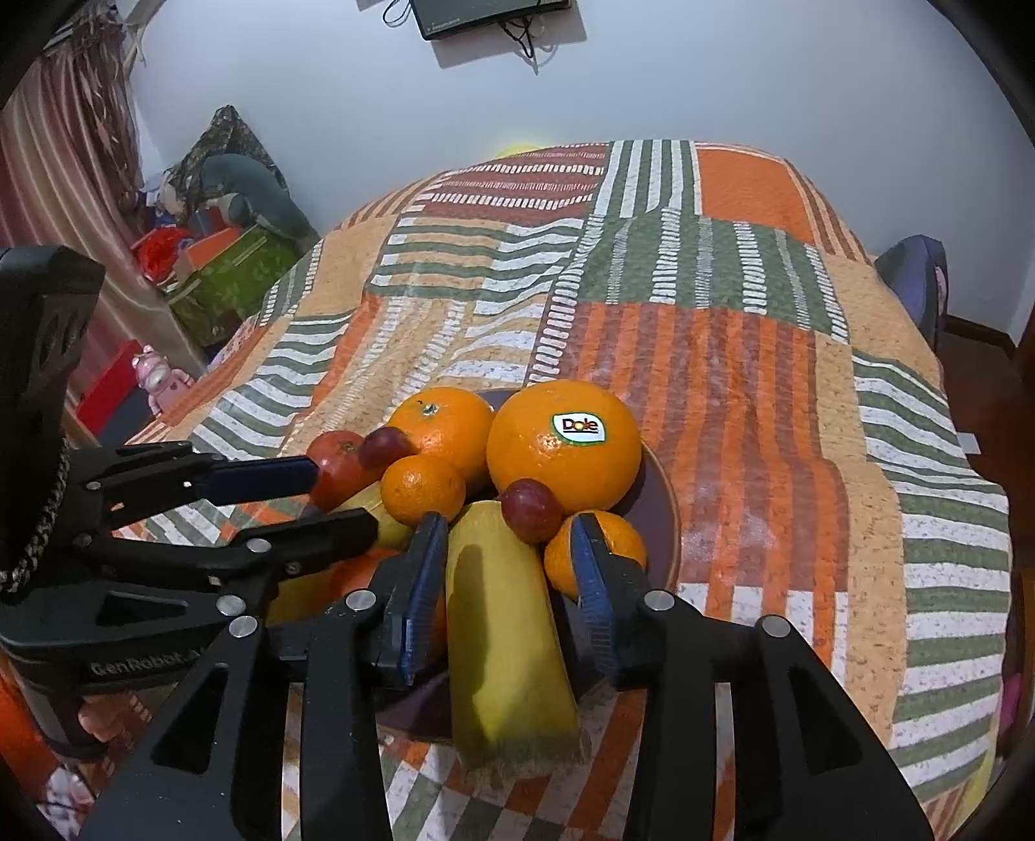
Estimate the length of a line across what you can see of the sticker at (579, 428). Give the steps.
True span: about 1.9 cm
Endpoints: (554, 428), (605, 428)
Span in pixels = 605 - 554 = 51 px
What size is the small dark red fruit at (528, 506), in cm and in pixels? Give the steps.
True span: about 2.4 cm
Endpoints: (511, 482), (551, 537)
Span in pixels = sqrt((551 - 511)^2 + (537 - 482)^2) = 68 px
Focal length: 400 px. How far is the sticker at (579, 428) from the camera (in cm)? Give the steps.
Distance from the camera = focal length * true span / span in pixels = 400 * 1.9 / 51 = 14.9 cm
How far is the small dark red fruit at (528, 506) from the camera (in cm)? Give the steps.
Distance from the camera = focal length * true span / span in pixels = 400 * 2.4 / 68 = 14.1 cm
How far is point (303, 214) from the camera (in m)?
1.211
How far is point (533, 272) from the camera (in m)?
0.310
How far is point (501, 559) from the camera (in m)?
0.134
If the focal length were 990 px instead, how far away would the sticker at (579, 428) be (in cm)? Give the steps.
Distance from the camera = focal length * true span / span in pixels = 990 * 1.9 / 51 = 36.9 cm
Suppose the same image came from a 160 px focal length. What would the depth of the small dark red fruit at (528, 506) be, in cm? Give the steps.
Distance from the camera = focal length * true span / span in pixels = 160 * 2.4 / 68 = 5.6 cm
